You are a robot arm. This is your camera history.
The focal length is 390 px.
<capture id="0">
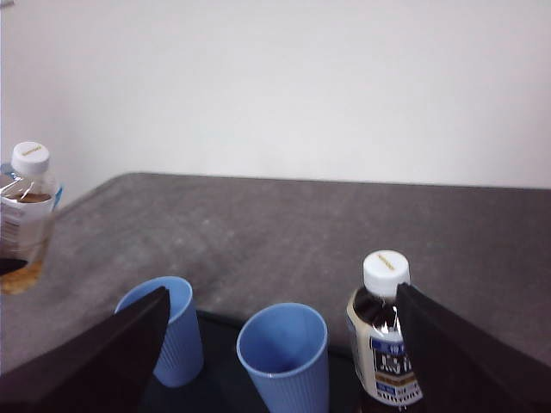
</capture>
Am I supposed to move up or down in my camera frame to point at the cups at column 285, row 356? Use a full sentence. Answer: To line up on the cups at column 285, row 356, the camera view shows the gripper should go down.
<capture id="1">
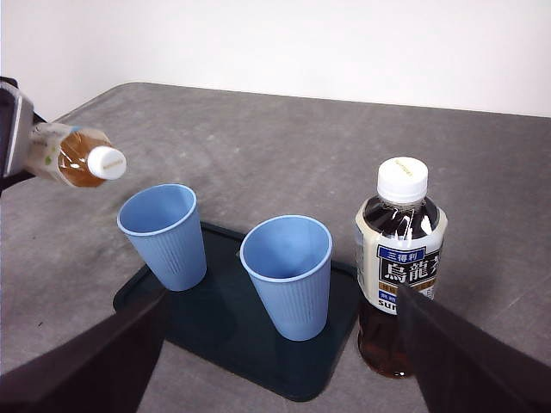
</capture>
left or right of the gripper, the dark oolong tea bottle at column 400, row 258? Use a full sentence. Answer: Horizontally, the dark oolong tea bottle at column 400, row 258 is offset from the gripper to the right.
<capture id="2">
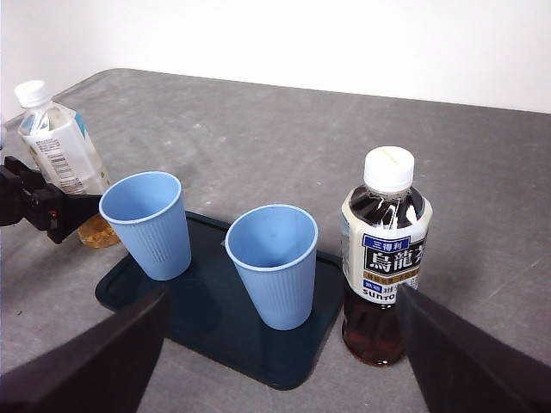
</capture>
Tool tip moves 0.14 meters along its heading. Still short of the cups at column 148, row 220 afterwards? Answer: yep
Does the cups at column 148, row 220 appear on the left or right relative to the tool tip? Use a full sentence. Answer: Relative to the gripper, the cups at column 148, row 220 are on the left.
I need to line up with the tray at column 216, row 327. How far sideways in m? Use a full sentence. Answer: The arm's lateral step to align the jaws with the tray at column 216, row 327 is 0.068 meters to the left.
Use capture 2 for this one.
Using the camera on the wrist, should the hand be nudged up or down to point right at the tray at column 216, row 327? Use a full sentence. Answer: To line up on the tray at column 216, row 327, the camera view shows the gripper should go down.
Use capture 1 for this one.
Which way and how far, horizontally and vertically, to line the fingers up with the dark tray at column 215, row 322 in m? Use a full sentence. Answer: The end effector points straight at the dark tray at column 215, row 322 after shifting 0.072 meters to the left and 0.196 meters down.
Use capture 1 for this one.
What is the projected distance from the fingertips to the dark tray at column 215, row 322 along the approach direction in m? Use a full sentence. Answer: Looking down the gripper's axis, the fingertips are behind the dark tray at column 215, row 322 by 0.238 meters.
